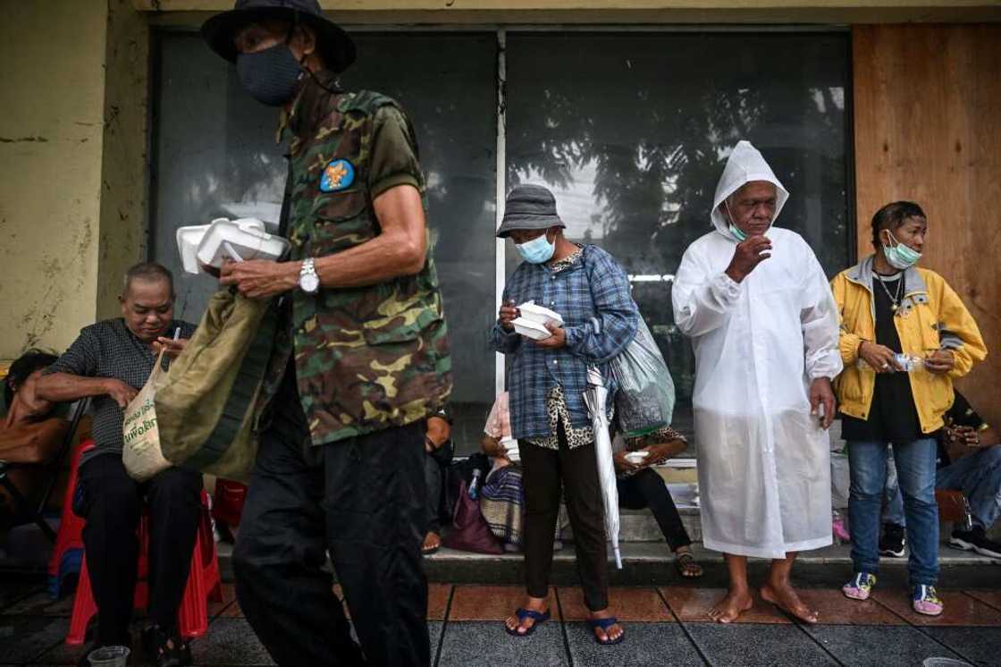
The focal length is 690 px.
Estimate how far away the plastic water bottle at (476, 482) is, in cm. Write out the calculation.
Edge pixels: (477, 468), (473, 499)
Real size: about 17.9 cm
Size in pixels = sqrt((477 - 473)^2 + (499 - 468)^2) = 31 px
Distance from the camera = focal length * real size / size in pixels = 690 * 17.9 / 31 = 398.4 cm
